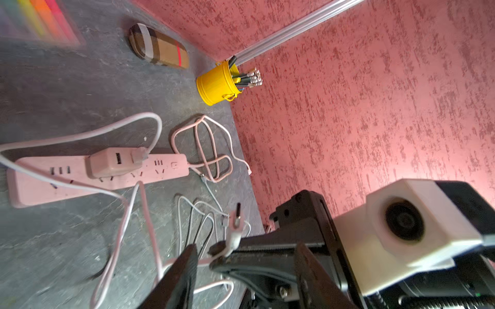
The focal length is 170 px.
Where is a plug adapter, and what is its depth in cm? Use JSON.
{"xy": [116, 161], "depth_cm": 19.7}
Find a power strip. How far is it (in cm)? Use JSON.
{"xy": [49, 193], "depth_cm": 17.4}
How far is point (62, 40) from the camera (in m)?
0.228
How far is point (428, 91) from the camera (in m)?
0.584
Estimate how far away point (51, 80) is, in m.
0.218
